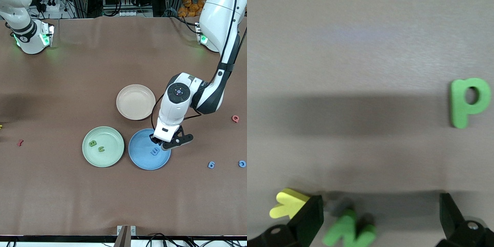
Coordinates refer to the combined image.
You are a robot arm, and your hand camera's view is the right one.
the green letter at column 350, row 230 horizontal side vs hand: left
